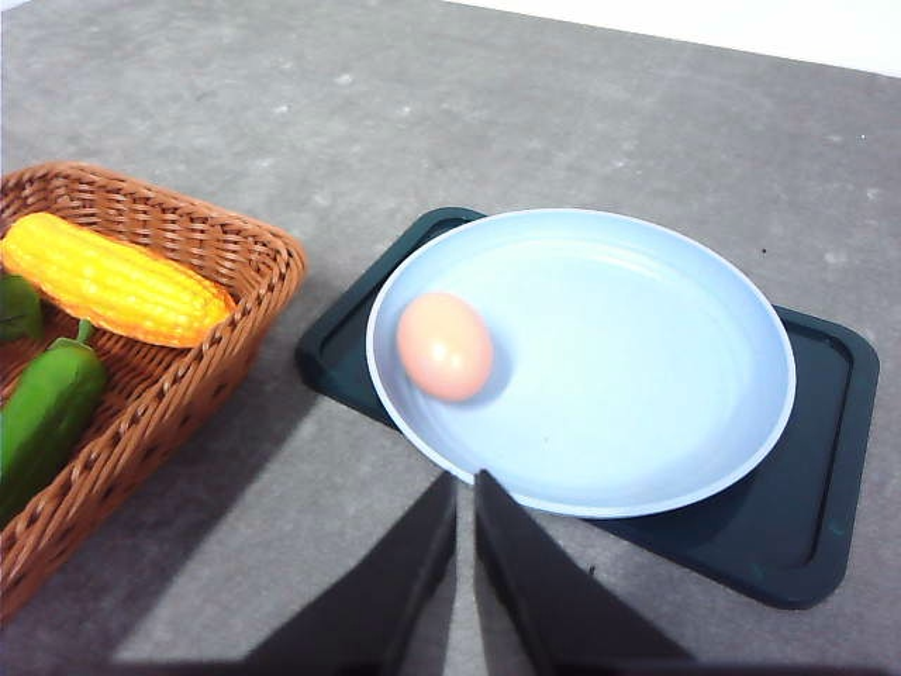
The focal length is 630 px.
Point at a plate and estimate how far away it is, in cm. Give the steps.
Position in the image: (639, 390)
Edges: (372, 310), (789, 414)
Span in the image = √((789 - 372)² + (414 - 310)²) = 430 px
True span ≈ 19.1 cm
Distance = focal length × true span / span in the image = 630 × 19.1 / 430 = 28.0 cm
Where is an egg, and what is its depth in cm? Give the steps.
Position in the image: (445, 348)
Edges: (405, 308), (483, 385)
Span in the image = √((483 - 405)² + (385 - 308)²) = 110 px
True span ≈ 5.1 cm
Distance = focal length × true span / span in the image = 630 × 5.1 / 110 = 29.2 cm
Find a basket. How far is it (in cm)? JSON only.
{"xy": [164, 390], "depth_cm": 24.6}
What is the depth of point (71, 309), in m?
0.310
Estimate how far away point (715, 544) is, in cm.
25.7
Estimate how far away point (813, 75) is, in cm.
54.6
